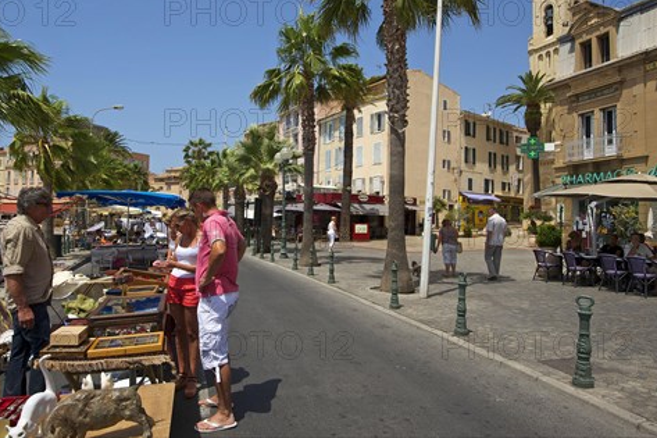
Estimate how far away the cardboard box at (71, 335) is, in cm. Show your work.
Endpoints: (50, 336), (88, 335)
Real span: about 29.5 cm
Span in the image = sqrt((88 - 50)^2 + (336 - 335)^2) = 38 px
Focal length: about 580 px
Distance from the camera = focal length * real span / span in the image = 580 * 29.5 / 38 = 450.3 cm
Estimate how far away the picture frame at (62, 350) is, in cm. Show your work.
Endpoints: (40, 352), (89, 346)
Real span: about 37.8 cm
Span in the image = sqrt((89 - 40)^2 + (352 - 346)^2) = 49 px
Distance from the camera = focal length * real span / span in the image = 580 * 37.8 / 49 = 447.4 cm
